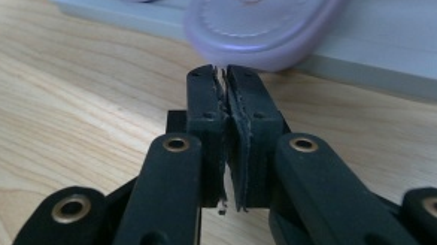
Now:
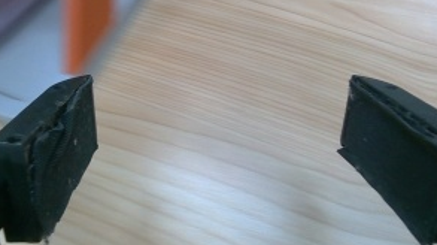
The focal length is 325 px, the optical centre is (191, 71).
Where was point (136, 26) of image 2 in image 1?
out of view
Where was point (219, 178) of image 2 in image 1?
out of view
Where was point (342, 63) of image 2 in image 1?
out of view
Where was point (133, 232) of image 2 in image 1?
out of view
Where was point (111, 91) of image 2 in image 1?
out of view
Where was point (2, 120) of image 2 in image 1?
[416, 84]
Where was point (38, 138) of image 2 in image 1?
on the gripper
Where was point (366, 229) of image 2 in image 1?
out of view
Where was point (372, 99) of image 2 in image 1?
on the gripper
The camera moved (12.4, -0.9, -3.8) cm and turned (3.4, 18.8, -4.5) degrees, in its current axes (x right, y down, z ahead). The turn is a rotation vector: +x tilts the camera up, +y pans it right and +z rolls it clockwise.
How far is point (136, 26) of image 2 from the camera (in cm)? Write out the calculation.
Same point in image 1: out of view, so can't triangulate
Depth by eye: about 18.7 cm
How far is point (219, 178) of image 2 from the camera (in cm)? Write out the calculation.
Same point in image 1: out of view, so can't triangulate
Depth by eye: about 13.6 cm
